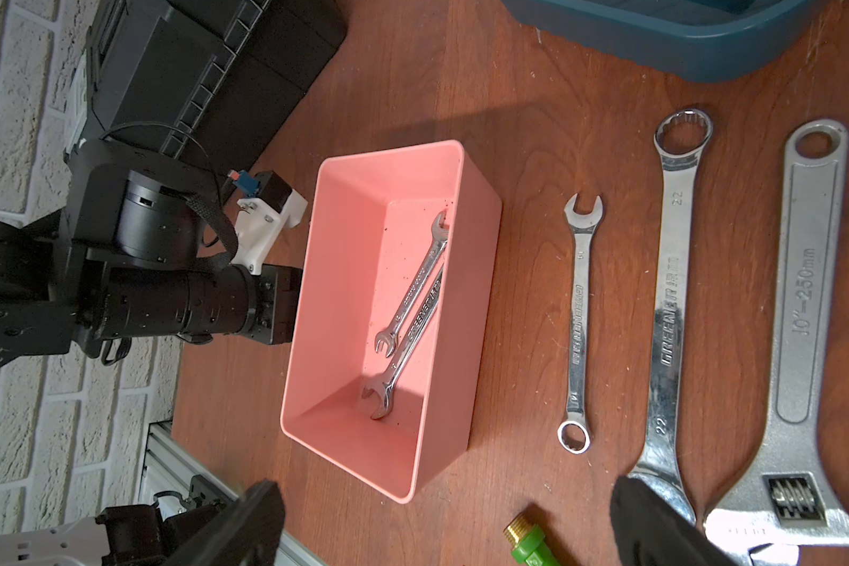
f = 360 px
Up or down from the gripper's aim in the wrist cam: how far to the open-ended wrench at <780, 511>? Report lengths in cm. Round it.

Down: 9 cm.

so is the small wrench at <581, 222> left of the tool tip or what

Nope.

Tell me which way, left or right, the TCP should go for the pink storage box at <382, 194>.

Left.

If the hand keeps moving straight where it points, how far until the fingertips are level with the small wrench at <581, 222>? Report lengths in cm. Round it.

Approximately 20 cm.

